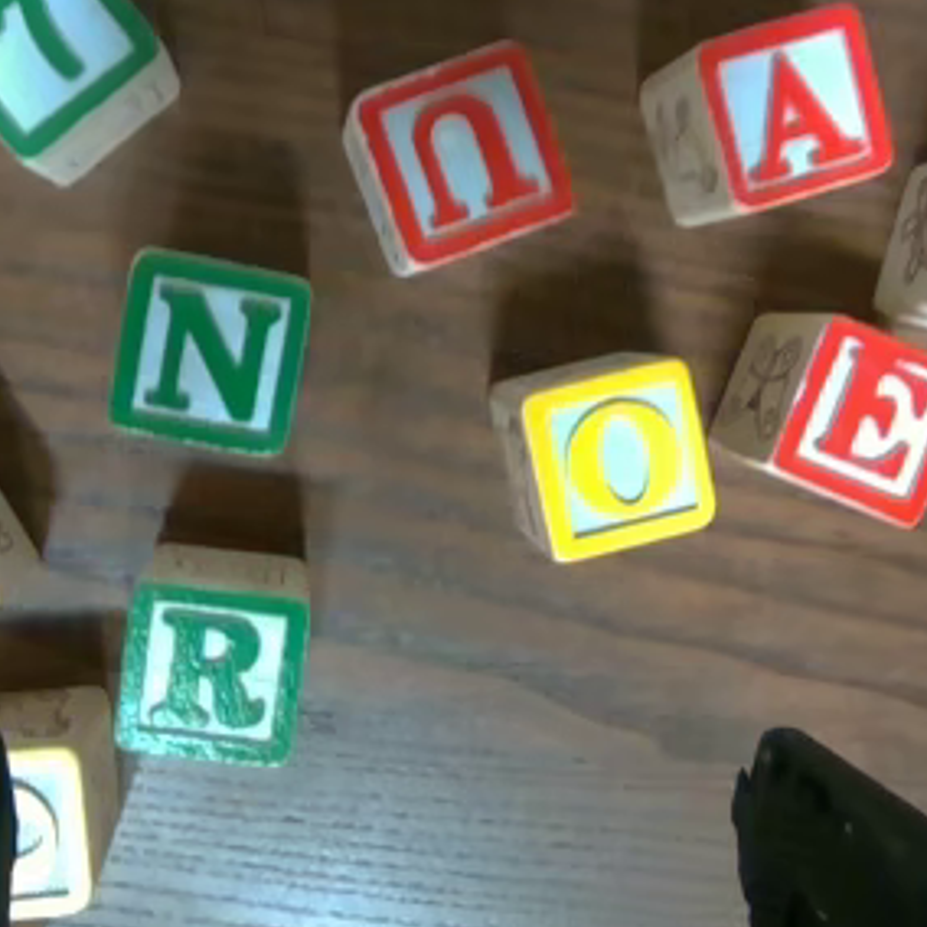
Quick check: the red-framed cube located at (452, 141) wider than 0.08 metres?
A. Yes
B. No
B. No
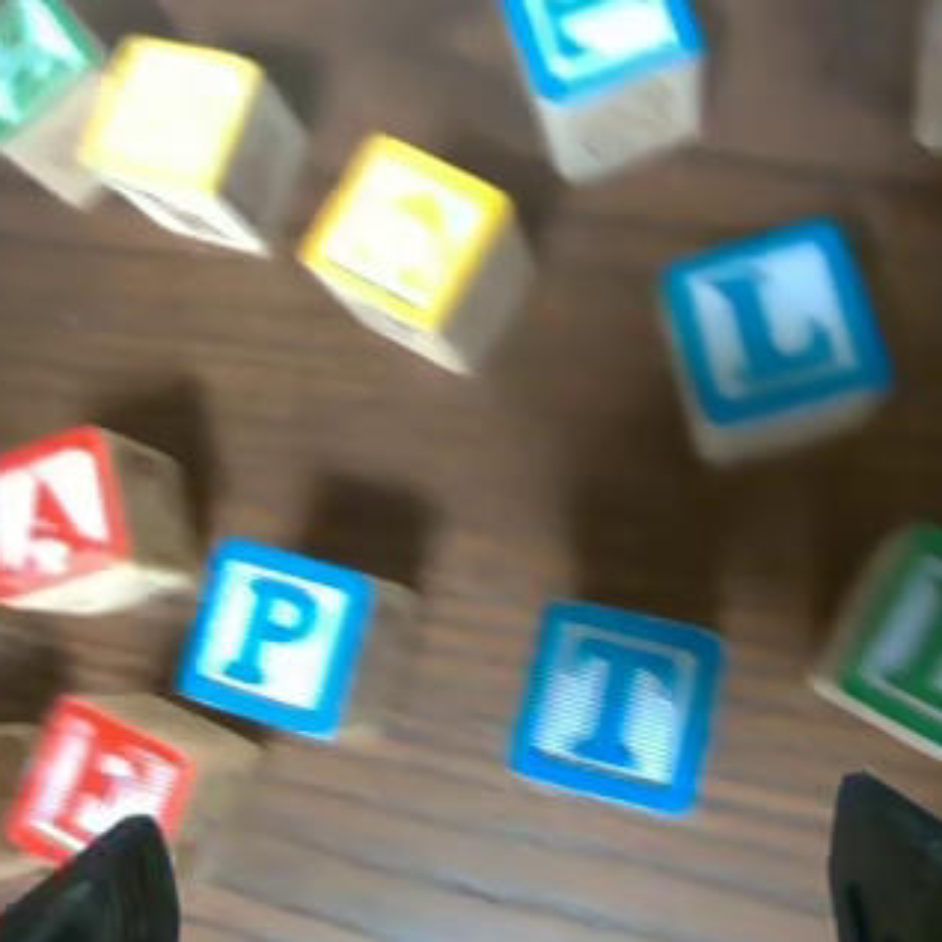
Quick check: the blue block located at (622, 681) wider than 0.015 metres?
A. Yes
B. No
A. Yes
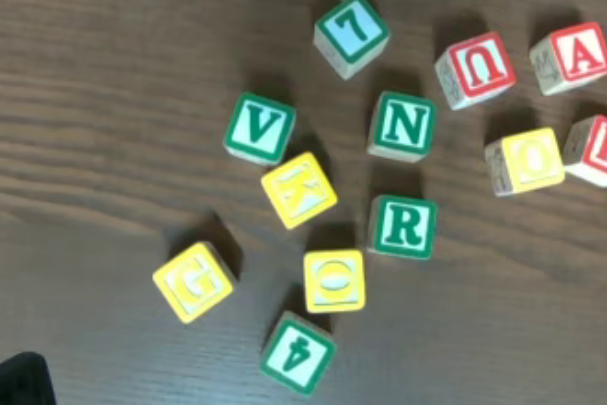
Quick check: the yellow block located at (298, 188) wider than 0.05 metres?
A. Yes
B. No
B. No
